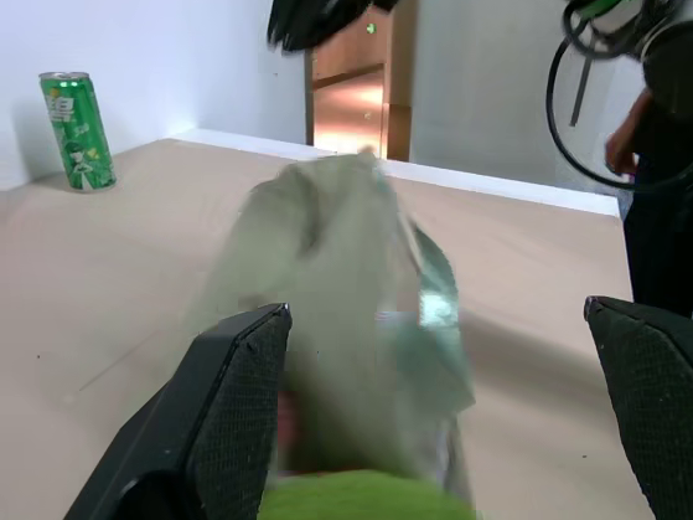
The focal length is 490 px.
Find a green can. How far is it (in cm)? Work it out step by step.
Location: (77, 130)
Opposite edges: (63, 73), (92, 189)
Size in pixels = sqrt((92 - 63)**2 + (189 - 73)**2) = 120 px
Actual size ~ 13.5 cm
Distance from the camera = focal length * actual size / size in pixels = 490 * 13.5 / 120 = 55.1 cm
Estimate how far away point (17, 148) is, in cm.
61.3
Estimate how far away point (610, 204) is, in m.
0.776
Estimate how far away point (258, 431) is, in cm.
8.0
